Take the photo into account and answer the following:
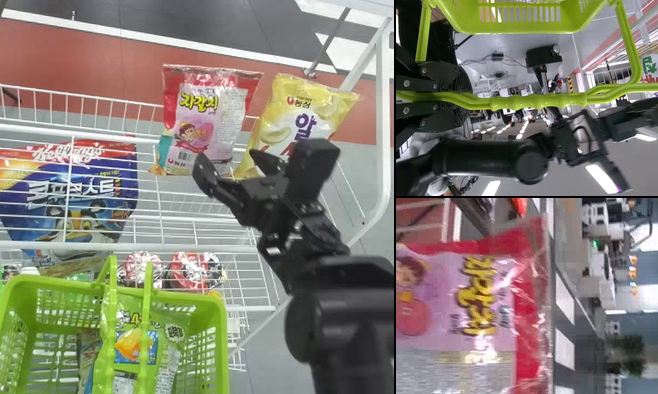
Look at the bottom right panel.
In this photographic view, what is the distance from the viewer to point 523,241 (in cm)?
30.0

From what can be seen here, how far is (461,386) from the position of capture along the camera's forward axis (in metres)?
0.263

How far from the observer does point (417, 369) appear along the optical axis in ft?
0.846

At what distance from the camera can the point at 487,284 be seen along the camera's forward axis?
0.276 meters

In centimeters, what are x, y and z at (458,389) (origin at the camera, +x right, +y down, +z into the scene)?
(-4.9, 6.7, 26.3)

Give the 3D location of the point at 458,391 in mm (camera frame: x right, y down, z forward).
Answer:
(-48, 68, 263)

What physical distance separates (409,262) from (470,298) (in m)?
0.054

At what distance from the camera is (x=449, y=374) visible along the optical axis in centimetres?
26.1

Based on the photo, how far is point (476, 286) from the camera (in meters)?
0.272

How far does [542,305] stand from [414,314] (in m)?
0.095

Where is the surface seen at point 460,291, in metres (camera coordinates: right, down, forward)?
(-0.048, -0.003, 0.268)

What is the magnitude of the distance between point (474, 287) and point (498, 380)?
0.226 ft

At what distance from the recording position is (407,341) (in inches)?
10.16

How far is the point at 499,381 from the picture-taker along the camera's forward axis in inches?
10.66

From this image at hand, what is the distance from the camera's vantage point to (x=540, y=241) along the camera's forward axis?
0.980 feet
